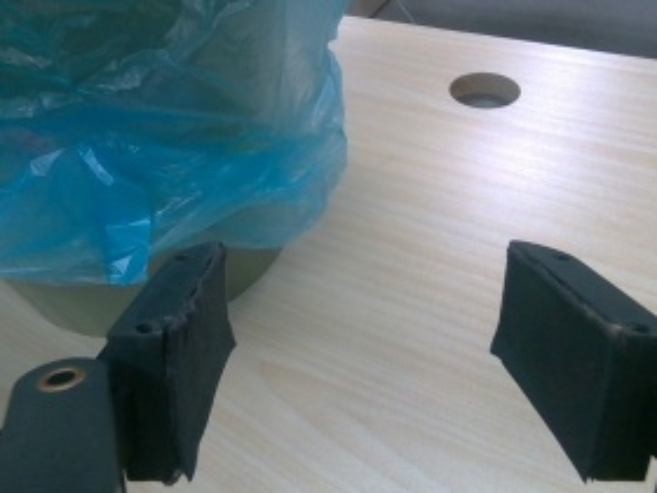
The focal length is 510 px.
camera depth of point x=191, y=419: 3.0 in
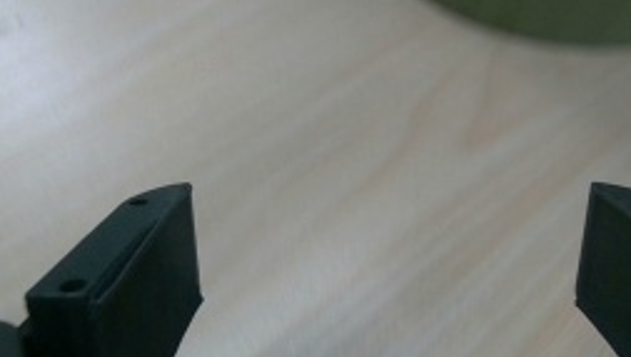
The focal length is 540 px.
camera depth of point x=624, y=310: 3.2 in
